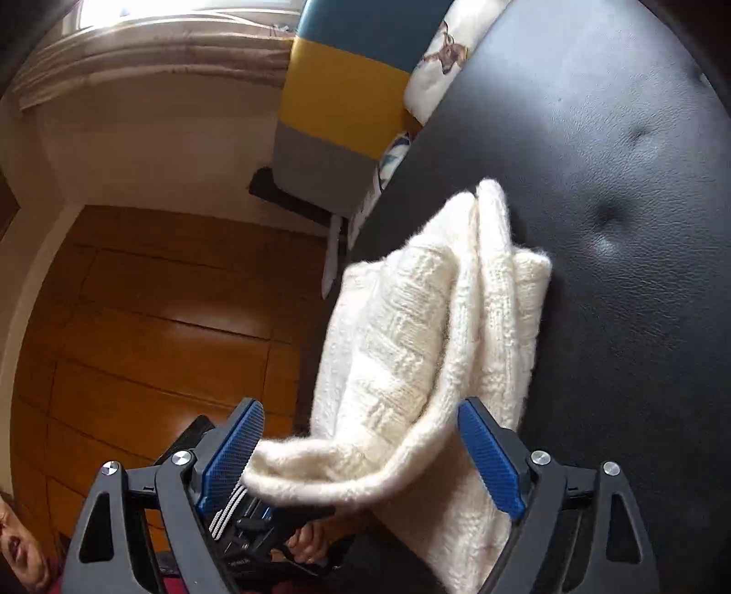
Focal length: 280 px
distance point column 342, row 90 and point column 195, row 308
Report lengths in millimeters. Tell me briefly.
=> Straight line: 1277 millimeters.
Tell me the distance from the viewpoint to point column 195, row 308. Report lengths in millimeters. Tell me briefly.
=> Estimated at 1360 millimeters.
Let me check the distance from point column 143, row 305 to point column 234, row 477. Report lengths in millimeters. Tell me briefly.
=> About 1668 millimeters, straight-line.
